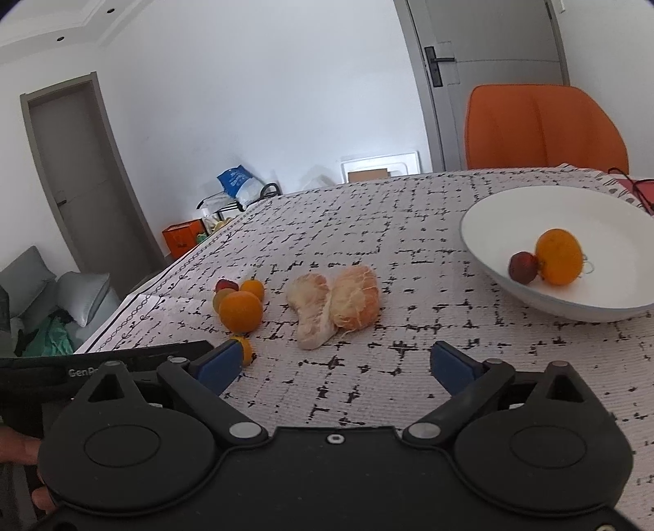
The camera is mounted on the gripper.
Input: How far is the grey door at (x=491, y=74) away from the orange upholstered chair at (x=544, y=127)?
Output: 94.2 cm
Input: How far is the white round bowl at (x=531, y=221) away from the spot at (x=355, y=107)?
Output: 157.4 cm
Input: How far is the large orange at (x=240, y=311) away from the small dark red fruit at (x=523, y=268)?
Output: 22.0 cm
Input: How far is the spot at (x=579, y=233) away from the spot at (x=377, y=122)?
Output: 156.6 cm
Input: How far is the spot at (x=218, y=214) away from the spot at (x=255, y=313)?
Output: 199.2 cm
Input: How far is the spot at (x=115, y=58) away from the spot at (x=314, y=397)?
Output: 307.0 cm
